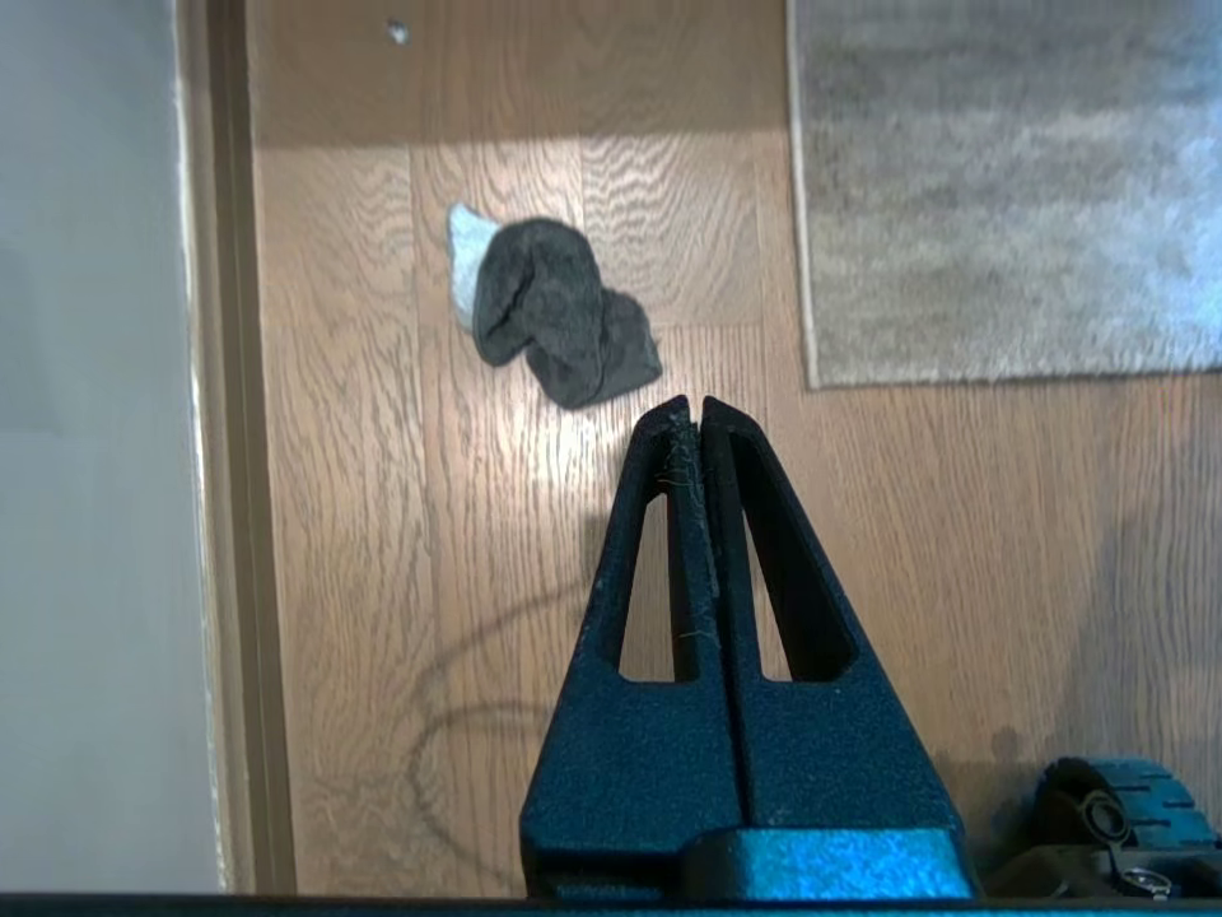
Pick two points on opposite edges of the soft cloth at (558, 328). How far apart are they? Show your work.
Physical size ≈ 13.6 cm
Edges: (490, 244), (614, 396)
Size in the image = √((614 - 490)² + (396 - 244)²) = 196 px
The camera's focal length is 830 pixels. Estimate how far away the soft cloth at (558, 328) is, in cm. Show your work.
Depth = focal length × physical size / size in the image = 830 × 13.6 / 196 = 57.6 cm
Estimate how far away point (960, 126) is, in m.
0.601
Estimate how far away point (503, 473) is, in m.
0.617
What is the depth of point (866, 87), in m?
0.601
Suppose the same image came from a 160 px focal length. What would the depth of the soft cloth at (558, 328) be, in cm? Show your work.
Depth = focal length × physical size / size in the image = 160 × 13.6 / 196 = 11.1 cm
